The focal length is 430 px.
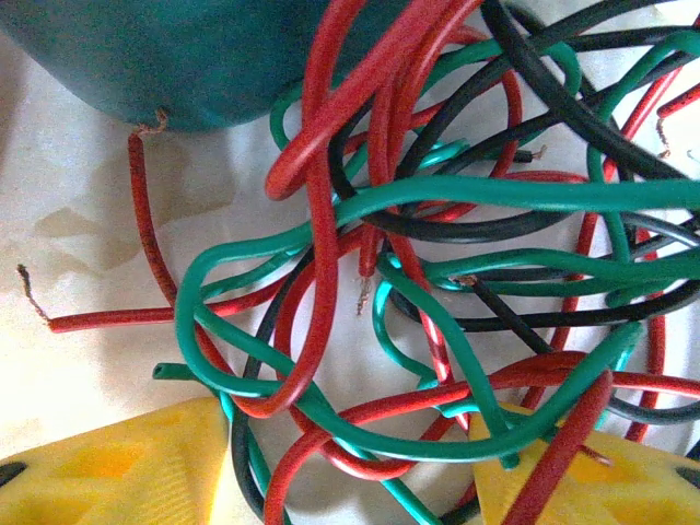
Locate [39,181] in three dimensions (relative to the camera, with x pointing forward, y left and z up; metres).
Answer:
(0.105, 0.075, 0.021)

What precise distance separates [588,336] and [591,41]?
70mm

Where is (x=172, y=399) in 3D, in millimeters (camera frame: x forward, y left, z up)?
(96, 38, -30)

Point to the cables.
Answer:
(438,273)

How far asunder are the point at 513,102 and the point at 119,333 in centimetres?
11.1

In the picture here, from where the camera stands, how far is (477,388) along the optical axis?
6.9 cm

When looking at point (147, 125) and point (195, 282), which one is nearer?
point (195, 282)

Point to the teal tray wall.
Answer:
(164, 55)

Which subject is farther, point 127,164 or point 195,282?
point 127,164

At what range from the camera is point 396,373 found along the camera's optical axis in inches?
4.00

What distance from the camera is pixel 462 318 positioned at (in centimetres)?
10.0

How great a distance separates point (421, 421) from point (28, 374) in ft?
0.292

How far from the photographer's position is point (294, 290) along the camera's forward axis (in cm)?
9.0

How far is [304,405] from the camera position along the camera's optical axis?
74mm

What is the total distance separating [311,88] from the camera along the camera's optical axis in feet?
0.207

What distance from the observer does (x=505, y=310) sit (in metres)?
0.094

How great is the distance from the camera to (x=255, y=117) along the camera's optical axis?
10.9 centimetres

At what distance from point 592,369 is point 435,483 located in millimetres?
49
